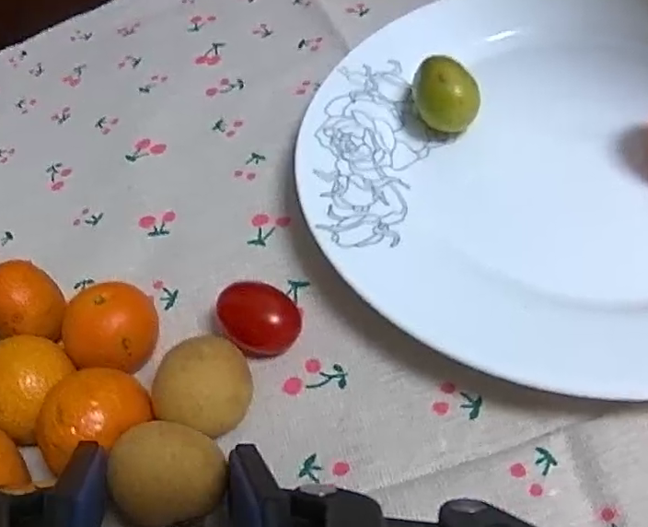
The small green fruit seen at (445, 94) and the white plate seen at (585, 324) are 3.7 inches apart.
The 3D distance between the spot at (549, 144) and the tan fruit seen at (168, 474) comes to 6.6 inches.
Measured point to point, the spot at (361, 69) and the spot at (620, 503) are 7.2 inches apart.
Between the spot at (361, 69) and the white plate seen at (585, 324), the lens is nearest to the white plate seen at (585, 324).
Measured from the camera, the spot at (620, 503) is 5.8 inches away.
By my estimate, the small green fruit seen at (445, 94) is 9.0 inches from the camera.
